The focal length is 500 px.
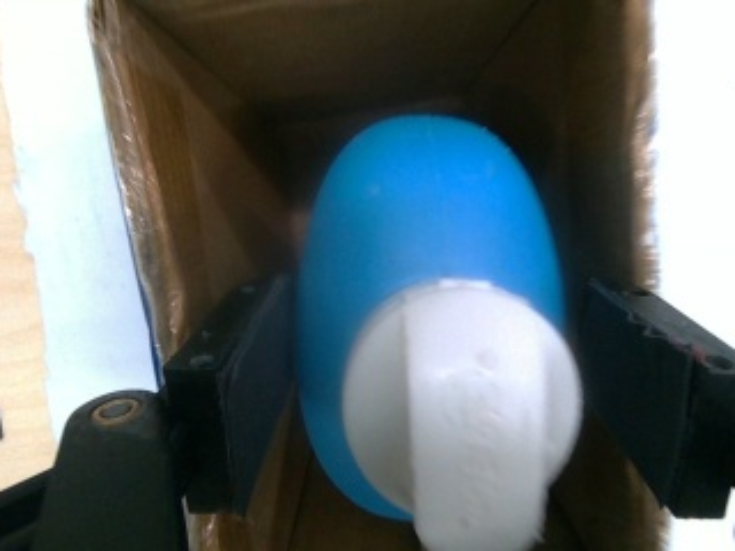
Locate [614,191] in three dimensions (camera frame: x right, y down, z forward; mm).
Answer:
(50, -17, 100)

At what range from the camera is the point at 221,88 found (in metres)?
0.149

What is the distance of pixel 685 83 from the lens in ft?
0.806

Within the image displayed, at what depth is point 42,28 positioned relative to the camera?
25.7cm

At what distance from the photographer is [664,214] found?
0.253 meters

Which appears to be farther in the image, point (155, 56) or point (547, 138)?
point (547, 138)

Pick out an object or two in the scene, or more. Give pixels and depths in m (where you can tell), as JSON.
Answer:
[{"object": "white cap", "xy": [467, 402], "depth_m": 0.051}, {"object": "single blue bottle", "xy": [428, 285]}]

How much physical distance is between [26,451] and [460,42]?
31.6 cm

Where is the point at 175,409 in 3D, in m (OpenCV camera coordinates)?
(-0.026, 0.018, 0.068)

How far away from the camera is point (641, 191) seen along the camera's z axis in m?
0.092

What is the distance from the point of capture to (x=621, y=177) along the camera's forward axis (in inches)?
3.81

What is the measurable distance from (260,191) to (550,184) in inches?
4.18

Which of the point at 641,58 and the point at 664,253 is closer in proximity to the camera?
the point at 641,58

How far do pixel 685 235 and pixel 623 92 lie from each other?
20.0cm

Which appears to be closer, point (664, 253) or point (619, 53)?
point (619, 53)

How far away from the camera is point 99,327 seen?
0.270 meters

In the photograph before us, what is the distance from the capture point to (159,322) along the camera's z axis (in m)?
0.096

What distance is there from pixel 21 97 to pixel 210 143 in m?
0.194
